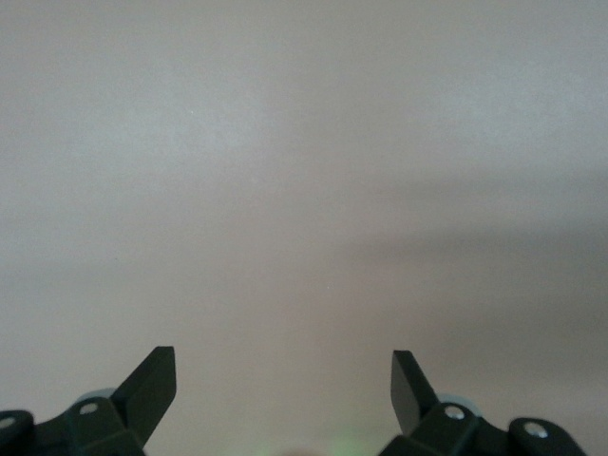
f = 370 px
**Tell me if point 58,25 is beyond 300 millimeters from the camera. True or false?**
true

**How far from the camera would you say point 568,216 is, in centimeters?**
roughly 57.8 centimeters

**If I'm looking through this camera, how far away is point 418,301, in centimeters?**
roughly 60.9 centimeters

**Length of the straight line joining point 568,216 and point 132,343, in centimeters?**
roughly 74.9 centimeters

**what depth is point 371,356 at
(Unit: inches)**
roughly 24.8 inches

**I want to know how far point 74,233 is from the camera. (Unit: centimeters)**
roughly 59.4 centimeters

